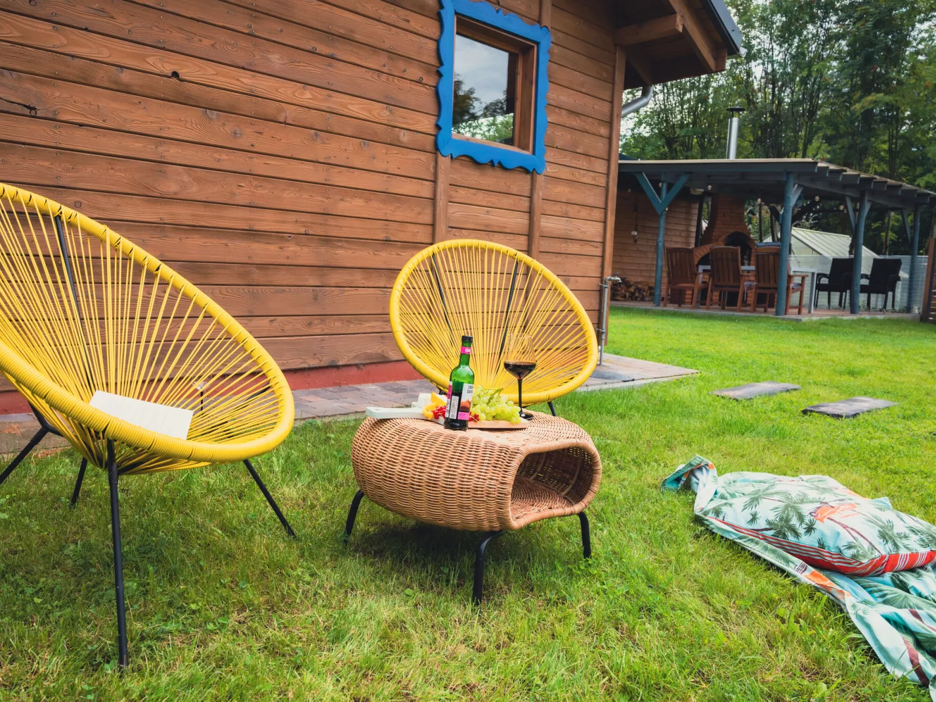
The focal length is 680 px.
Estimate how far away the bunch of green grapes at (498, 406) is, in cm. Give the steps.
Endpoints: (470, 409), (519, 409)
Real size ≈ 14.4 cm
Size in the image = 519 - 470 = 49 px
Depth = focal length * real size / size in the image = 680 * 14.4 / 49 = 199.8 cm
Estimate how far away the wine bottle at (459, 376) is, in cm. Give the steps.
Endpoints: (468, 335), (455, 429)
Real size ≈ 27.2 cm
Size in the image = sqrt((468 - 455)^2 + (429 - 335)^2) = 95 px
Depth = focal length * real size / size in the image = 680 * 27.2 / 95 = 194.7 cm
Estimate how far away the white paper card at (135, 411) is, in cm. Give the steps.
Endpoints: (89, 402), (190, 425)
Real size ≈ 28.8 cm
Size in the image = sqrt((190 - 89)^2 + (425 - 402)^2) = 104 px
Depth = focal length * real size / size in the image = 680 * 28.8 / 104 = 188.3 cm
